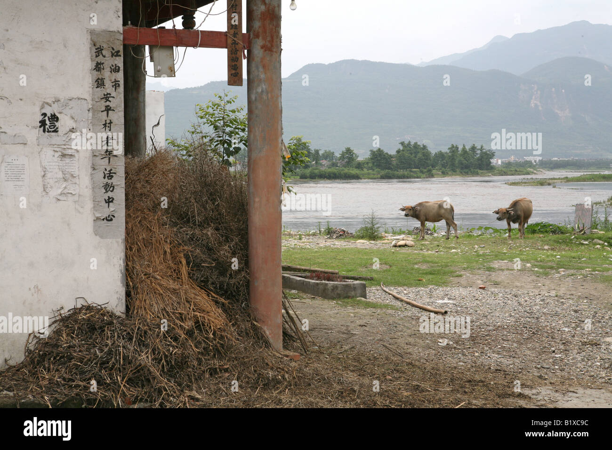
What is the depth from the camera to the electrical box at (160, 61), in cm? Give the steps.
Edge pixels: (162, 45), (162, 77)
Actual size parallel to the image plane ≈ 34.1 cm
Size in pixels = 77 − 45 = 32 px
Focal length ≈ 530 px
Distance from the camera = focal length × actual size / size in pixels = 530 × 34.1 / 32 = 564.8 cm
